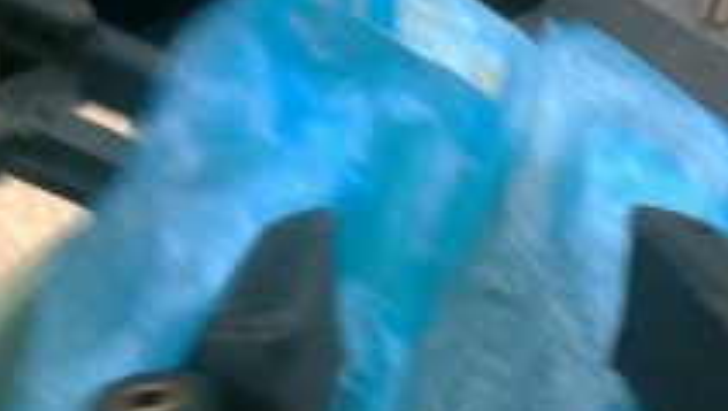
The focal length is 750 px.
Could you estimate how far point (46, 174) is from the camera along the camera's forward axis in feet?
0.635

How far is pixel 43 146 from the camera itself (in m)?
0.190

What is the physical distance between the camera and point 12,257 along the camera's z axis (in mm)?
453

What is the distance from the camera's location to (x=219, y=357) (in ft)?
0.244

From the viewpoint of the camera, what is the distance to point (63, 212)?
476mm

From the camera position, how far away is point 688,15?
170.9 centimetres

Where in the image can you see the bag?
(443, 143)

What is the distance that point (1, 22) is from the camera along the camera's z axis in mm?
204
